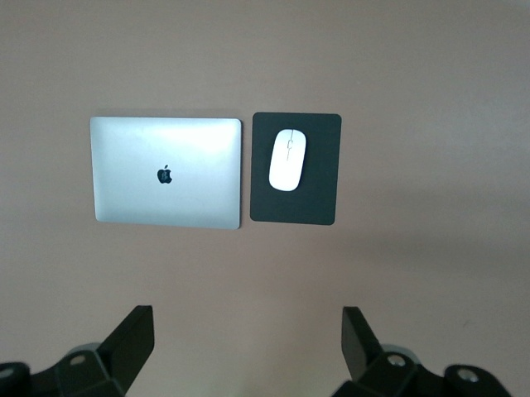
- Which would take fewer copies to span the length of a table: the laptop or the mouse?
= the laptop
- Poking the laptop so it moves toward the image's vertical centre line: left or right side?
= left
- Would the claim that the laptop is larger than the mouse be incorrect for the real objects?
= no
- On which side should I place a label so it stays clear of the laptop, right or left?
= right
